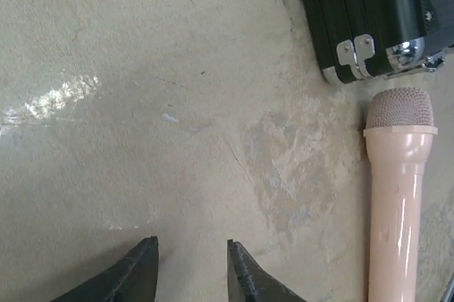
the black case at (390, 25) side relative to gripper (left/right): Right.
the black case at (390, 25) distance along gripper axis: 12.0cm.
